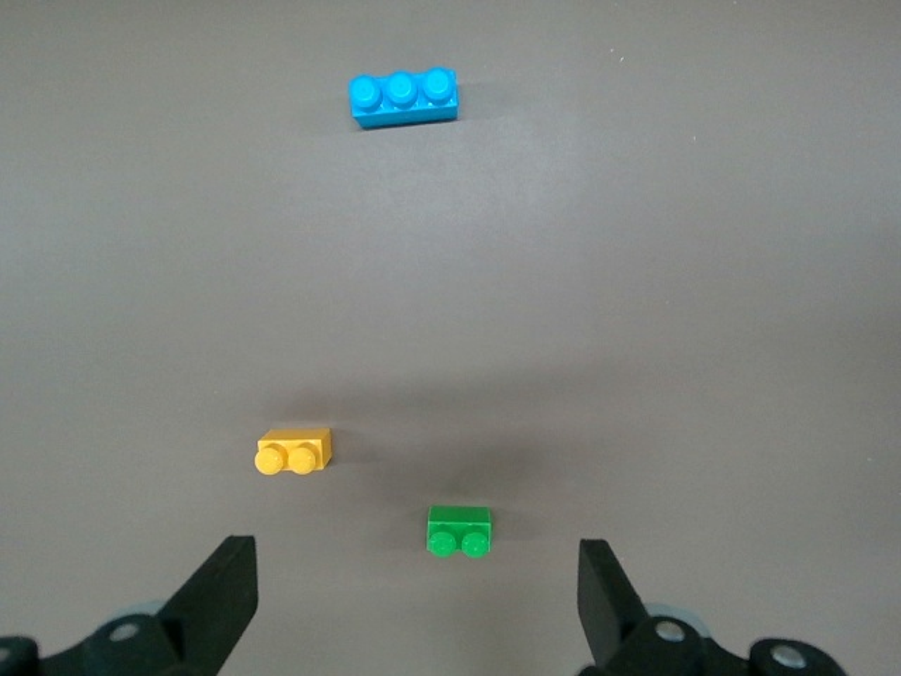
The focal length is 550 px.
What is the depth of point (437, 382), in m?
0.56
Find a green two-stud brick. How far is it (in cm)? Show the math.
Location: (461, 528)
Edge pixels: (427, 531), (490, 531)
Apparent size = 490 - 427 = 63 px
Actual size ≈ 6.2 cm
Distance = focal length · actual size / apparent size = 550 · 6.2 / 63 = 54.1 cm
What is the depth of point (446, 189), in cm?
52.8
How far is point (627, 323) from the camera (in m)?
0.55
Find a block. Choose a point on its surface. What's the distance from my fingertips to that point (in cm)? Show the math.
Where the fingertips would meet: pixel (420, 550), depth ≈ 16.4 cm
Block: pixel (404, 97), depth ≈ 46.9 cm
Forward = object depth - fingertip depth = 46.9 - 16.4 = 30.5 cm
Right of the fingertips ≈ -3.3 cm
Down from the fingertips ≈ -27.5 cm
Distance = √(forward² + right² + down²) = √(30.5² + (-3.3)² + (-27.5)²) = 41.2 cm
